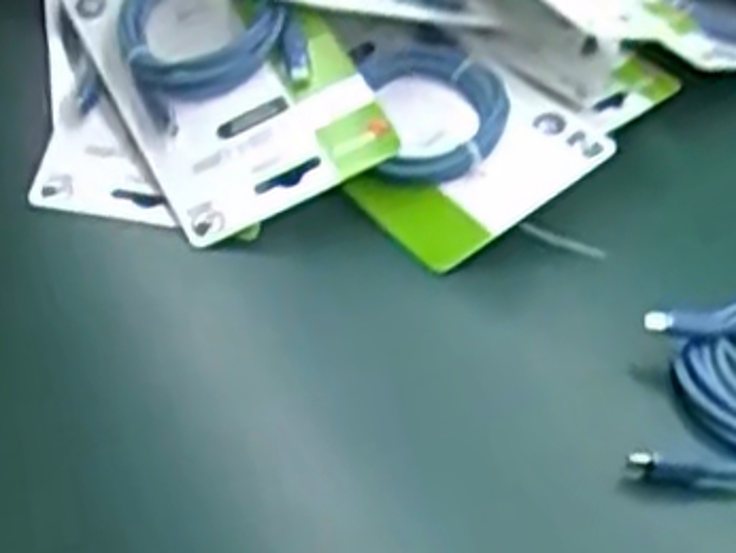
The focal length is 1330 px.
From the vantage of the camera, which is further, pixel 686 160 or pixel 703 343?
pixel 686 160

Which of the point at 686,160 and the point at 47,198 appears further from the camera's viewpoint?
the point at 686,160

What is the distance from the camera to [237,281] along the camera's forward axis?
54.2 centimetres

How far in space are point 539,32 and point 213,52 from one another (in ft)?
0.547

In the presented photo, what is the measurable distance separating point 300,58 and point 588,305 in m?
0.162

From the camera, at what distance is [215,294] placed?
536 millimetres

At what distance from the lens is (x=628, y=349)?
0.541 m

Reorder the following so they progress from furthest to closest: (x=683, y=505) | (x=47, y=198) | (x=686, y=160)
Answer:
(x=686, y=160), (x=47, y=198), (x=683, y=505)

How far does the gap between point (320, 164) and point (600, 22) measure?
13.6 cm

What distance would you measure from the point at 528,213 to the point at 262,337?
0.138m

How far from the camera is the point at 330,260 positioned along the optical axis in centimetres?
54.1

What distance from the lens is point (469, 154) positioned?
57.7 centimetres

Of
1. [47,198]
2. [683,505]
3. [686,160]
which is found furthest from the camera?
[686,160]

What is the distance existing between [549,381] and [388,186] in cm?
11.1

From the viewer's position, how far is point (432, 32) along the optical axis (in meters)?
0.629

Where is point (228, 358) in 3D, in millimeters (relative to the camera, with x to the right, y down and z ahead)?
(-53, 31, 507)

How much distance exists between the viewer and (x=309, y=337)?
510 mm

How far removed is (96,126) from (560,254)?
0.687 ft

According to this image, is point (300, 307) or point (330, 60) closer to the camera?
point (300, 307)

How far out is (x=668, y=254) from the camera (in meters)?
0.584

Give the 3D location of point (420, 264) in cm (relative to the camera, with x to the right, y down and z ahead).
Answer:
(2.1, -0.5, 55.4)

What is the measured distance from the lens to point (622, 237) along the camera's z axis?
0.580 m

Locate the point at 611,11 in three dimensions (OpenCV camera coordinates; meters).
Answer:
(0.104, -0.114, 0.585)
